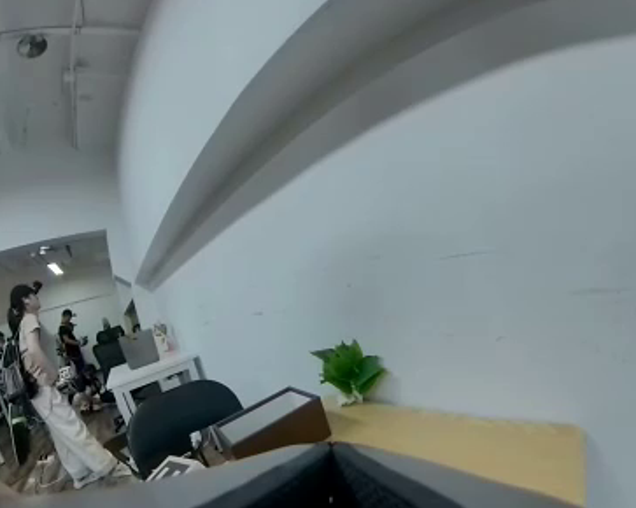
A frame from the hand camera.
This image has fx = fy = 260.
* **nearer item, pixel (142,235) vs pixel (447,324):** Pixel (447,324)
* **farther from camera (pixel (125,384) vs pixel (542,372)):** Pixel (125,384)
* **estimated 3D distance, pixel (125,384) to pixel (447,324):** 1868 mm
* **estimated depth of pixel (388,403):** 549 mm
* **depth at pixel (165,279):** 2008 mm
* **est. distance pixel (542,372) to pixel (514,146):** 368 mm
